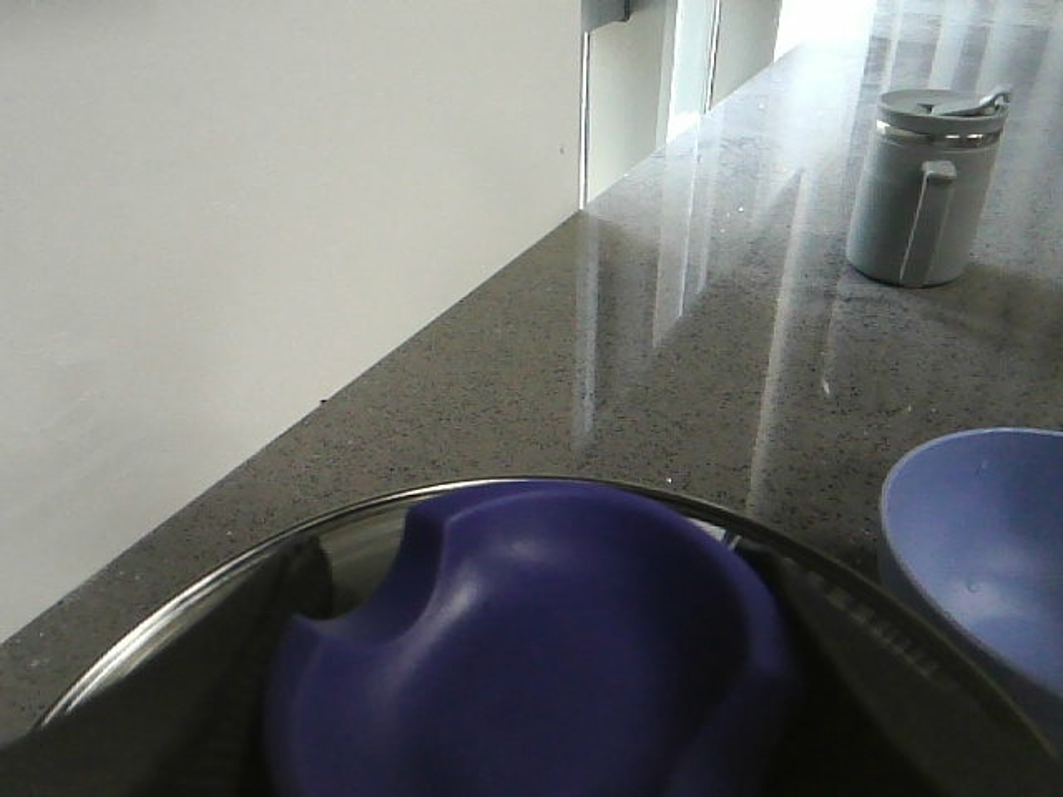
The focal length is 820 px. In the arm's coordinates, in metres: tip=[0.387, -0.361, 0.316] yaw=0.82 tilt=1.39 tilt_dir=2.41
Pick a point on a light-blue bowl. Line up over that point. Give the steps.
Light-blue bowl: pixel (972, 502)
Going straight down, the gripper lands at: (529, 597)
Gap right in the image ≈ 0.186 m
Gap up in the image ≈ 0.196 m
Image right, in the arm's axes = (cos(yaw), sin(yaw)) = (cos(0.82), sin(0.82)) = (0.682, 0.731)
Image up, in the arm's axes = (-sin(yaw), cos(yaw)) = (-0.731, 0.682)
Move = gap right × image right + gap up × image up = 0.186 × (0.682, 0.731) + 0.196 × (-0.731, 0.682) = (-0.016, 0.270) m
Target = tip + move = (0.387, -0.361) + (-0.016, 0.270) = (0.371, -0.091) m
Distance to move = √((-0.016)² + 0.270²) = 0.270 m
Lined up to begin with (within 0.02 m)? 0.270 ≥ 0.02, so no
